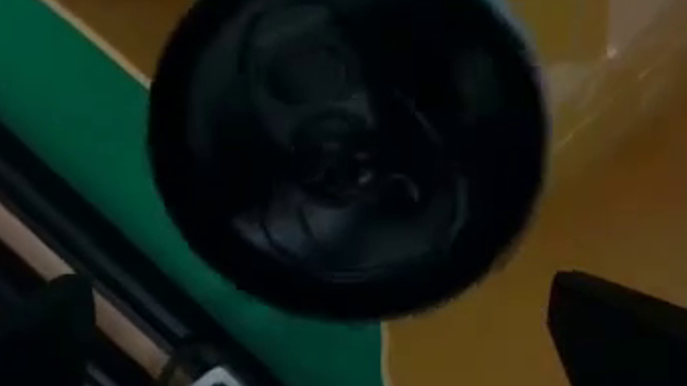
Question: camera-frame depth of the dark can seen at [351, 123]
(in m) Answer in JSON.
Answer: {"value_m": 0.090}

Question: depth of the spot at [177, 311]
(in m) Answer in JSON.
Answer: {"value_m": 0.275}

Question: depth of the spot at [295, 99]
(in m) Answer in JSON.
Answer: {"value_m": 0.090}

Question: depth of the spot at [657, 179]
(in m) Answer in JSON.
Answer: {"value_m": 0.212}

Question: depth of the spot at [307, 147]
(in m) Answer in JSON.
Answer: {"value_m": 0.092}

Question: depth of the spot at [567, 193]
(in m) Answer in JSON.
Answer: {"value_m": 0.241}

